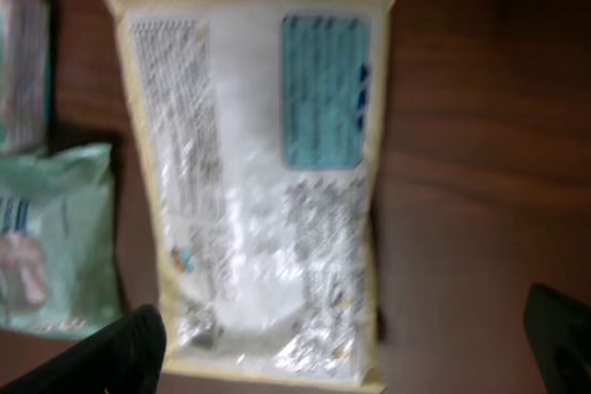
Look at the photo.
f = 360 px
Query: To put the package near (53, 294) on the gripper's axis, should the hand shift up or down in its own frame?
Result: down
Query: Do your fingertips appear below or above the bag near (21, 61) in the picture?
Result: below
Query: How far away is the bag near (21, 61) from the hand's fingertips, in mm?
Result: 187 mm
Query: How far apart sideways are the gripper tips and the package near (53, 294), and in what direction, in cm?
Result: left 15.0 cm
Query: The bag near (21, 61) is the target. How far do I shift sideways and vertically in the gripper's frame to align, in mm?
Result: left 145 mm, then up 60 mm
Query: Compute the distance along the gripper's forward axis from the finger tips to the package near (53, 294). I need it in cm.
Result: 7.6 cm
